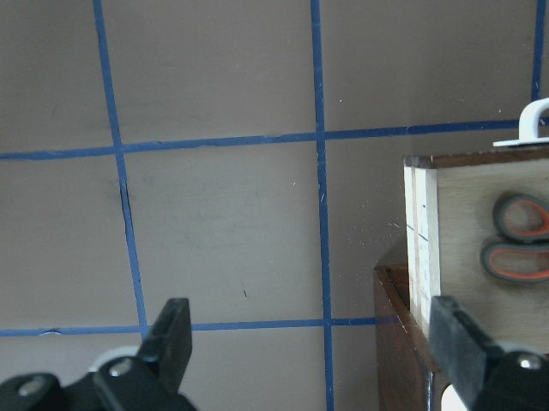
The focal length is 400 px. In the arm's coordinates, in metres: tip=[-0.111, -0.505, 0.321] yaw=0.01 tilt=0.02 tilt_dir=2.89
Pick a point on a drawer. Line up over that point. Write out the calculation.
Drawer: at (419, 231)
Going straight down, the gripper lands at: (303, 182)
Gap right in the picture ≈ 0.092 m
Gap up in the picture ≈ -0.017 m
Picture right, in the arm's axes = (cos(yaw), sin(yaw)) = (cos(0.01), sin(0.01)) = (1.000, 0.010)
Picture up, in the arm's axes = (-sin(yaw), cos(yaw)) = (-0.010, 1.000)
Move = gap right × picture right + gap up × picture up = 0.092 × (1.000, 0.010) + (-0.017) × (-0.010, 1.000) = (0.092, -0.016) m
Target = tip + move = (-0.111, -0.505) + (0.092, -0.016) = (-0.019, -0.521) m
Distance to move = √(0.092² + (-0.016)²) = 0.093 m
Lined up to begin with (within 0.02 m)? 0.093 ≥ 0.02, so no
